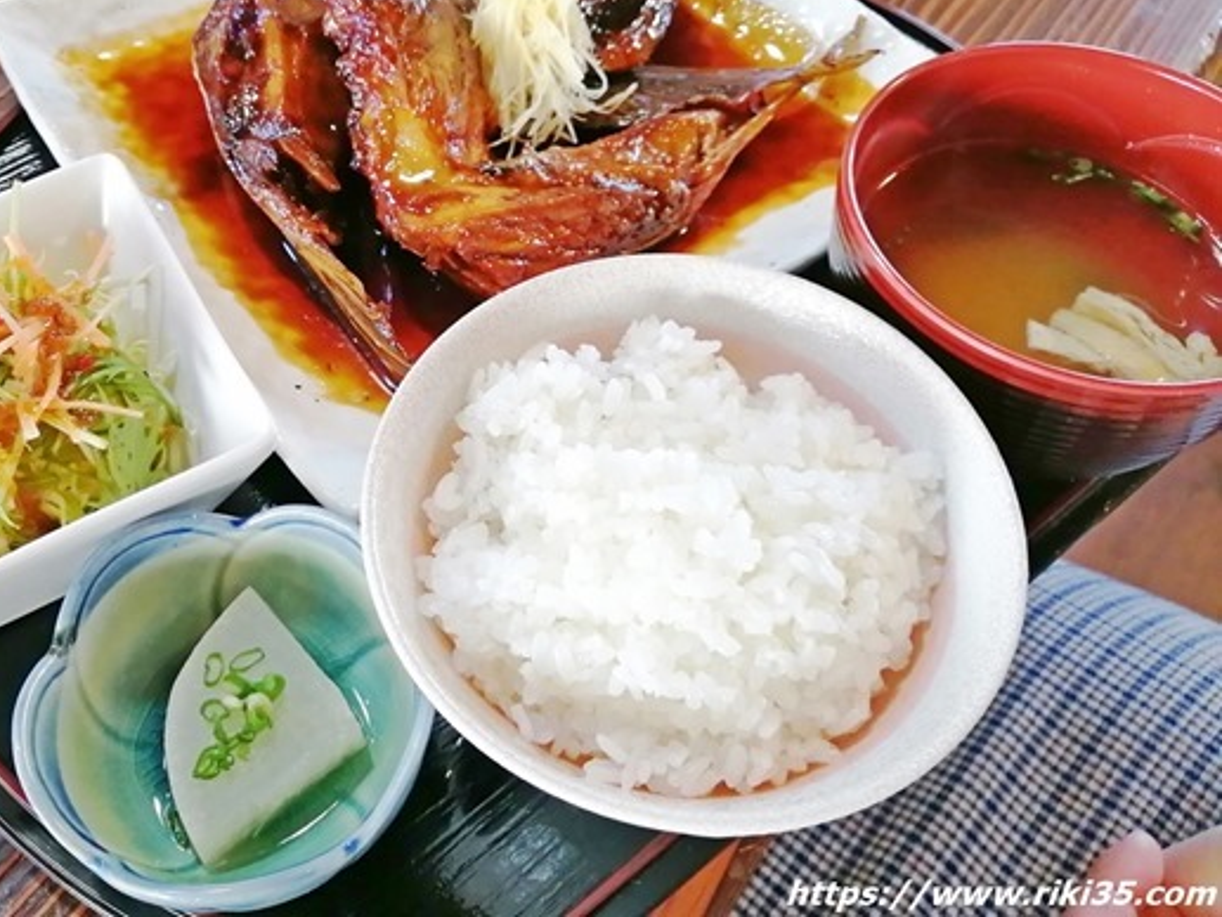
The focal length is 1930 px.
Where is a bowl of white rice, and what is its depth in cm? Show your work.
Position in the image: (693, 547)
Opposite edges: (372, 447), (1015, 641)
Size in the image = √((1015 − 372)² + (641 − 447)²) = 672 px
True size ≈ 12.1 cm
Depth = focal length × true size / size in the image = 1930 × 12.1 / 672 = 34.8 cm
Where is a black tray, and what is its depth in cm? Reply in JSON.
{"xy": [447, 800], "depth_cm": 36.0}
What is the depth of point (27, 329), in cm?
38.7
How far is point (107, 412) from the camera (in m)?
0.38
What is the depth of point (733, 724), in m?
0.33
